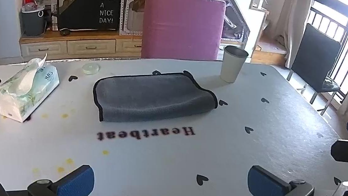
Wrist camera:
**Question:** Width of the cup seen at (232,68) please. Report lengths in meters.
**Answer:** It's about 0.064 m across.

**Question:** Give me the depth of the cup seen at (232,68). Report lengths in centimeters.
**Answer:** It's about 70.5 cm away.

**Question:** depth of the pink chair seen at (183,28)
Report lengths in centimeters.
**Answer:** I'd say 196.6 cm.

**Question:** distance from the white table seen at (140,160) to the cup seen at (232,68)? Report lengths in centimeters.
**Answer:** My estimate is 42.8 cm.

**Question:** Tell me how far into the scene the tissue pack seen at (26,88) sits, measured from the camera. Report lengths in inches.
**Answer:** It's about 18.3 in away.

